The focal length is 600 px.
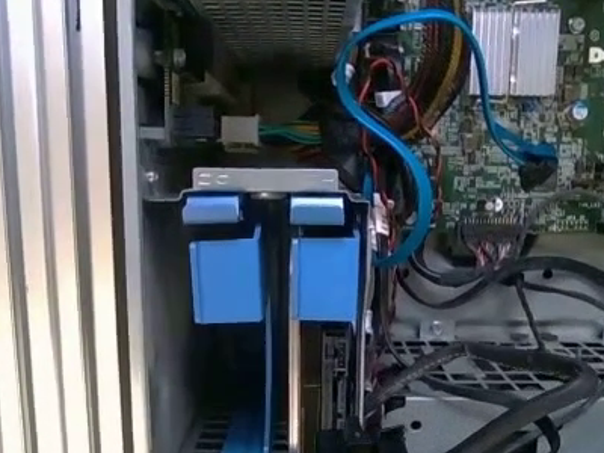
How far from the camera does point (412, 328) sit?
1.093 ft

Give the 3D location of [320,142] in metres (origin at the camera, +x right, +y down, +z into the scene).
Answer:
(0.008, -0.036, 0.261)

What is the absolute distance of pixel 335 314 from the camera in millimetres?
185

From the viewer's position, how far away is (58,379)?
0.346 meters

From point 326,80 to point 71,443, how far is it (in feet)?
0.837

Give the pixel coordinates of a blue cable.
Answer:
(422, 187)

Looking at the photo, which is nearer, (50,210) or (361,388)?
(361,388)

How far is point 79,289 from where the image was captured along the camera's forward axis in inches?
13.50

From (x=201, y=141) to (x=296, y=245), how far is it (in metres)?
0.056

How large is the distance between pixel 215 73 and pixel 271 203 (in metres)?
0.064

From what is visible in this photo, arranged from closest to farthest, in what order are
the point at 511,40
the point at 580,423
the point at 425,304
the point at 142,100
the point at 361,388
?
the point at 142,100
the point at 361,388
the point at 580,423
the point at 511,40
the point at 425,304

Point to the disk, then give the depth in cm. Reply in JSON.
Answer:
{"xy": [332, 370], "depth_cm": 19.3}

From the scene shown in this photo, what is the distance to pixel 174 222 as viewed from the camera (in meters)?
0.205

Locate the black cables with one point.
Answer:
[506, 384]

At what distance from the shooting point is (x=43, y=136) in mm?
335

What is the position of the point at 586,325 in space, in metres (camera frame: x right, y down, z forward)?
(0.163, 0.056, 0.335)

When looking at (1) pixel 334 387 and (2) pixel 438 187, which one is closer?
(1) pixel 334 387

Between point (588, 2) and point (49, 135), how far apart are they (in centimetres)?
29.4

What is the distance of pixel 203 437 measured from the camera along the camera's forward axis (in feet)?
0.841

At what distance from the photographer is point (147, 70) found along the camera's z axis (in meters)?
0.181
